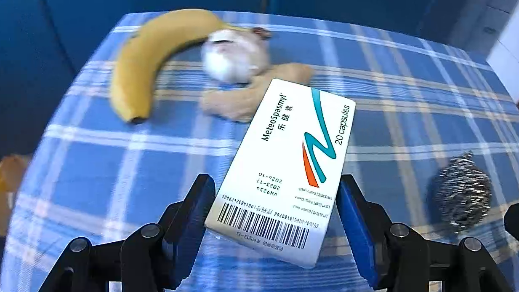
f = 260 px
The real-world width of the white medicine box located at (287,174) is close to 4.9 centimeters.
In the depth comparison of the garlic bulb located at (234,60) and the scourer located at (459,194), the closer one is the scourer.
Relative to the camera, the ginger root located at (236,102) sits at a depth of 18.2 centimeters.
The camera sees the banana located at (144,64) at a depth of 18.8 centimeters.
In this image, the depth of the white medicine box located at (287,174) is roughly 11.1 centimeters.
